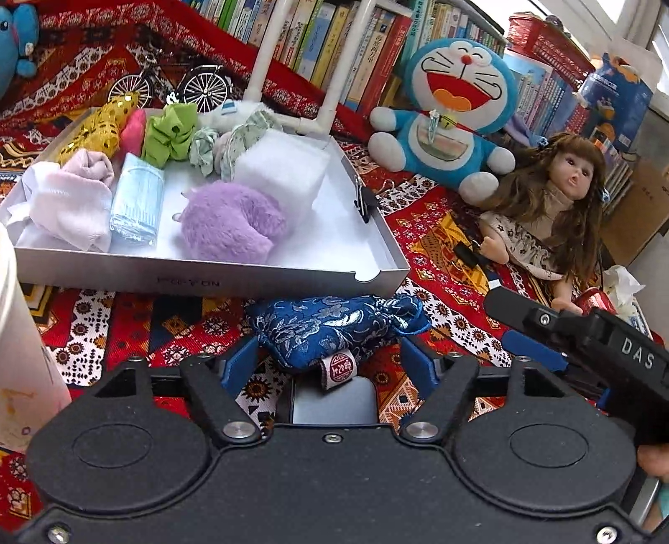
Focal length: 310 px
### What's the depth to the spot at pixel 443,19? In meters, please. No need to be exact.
0.40 meters

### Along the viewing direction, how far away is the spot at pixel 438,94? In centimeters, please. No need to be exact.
37 centimeters

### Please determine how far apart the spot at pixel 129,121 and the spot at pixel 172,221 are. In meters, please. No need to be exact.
0.13 meters

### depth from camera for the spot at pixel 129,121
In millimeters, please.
228 millimeters

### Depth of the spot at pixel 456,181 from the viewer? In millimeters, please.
415 millimeters

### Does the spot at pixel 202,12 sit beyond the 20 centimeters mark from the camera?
yes

